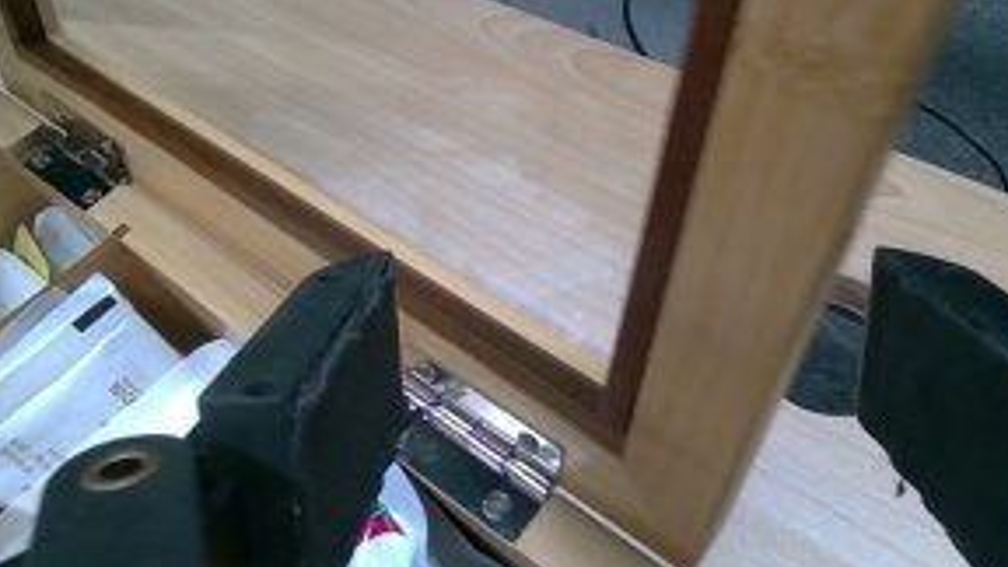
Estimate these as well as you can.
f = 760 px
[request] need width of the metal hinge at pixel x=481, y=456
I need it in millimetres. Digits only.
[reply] 18
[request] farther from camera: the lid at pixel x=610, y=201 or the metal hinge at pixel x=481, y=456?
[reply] lid
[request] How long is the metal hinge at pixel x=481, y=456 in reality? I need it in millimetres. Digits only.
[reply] 29
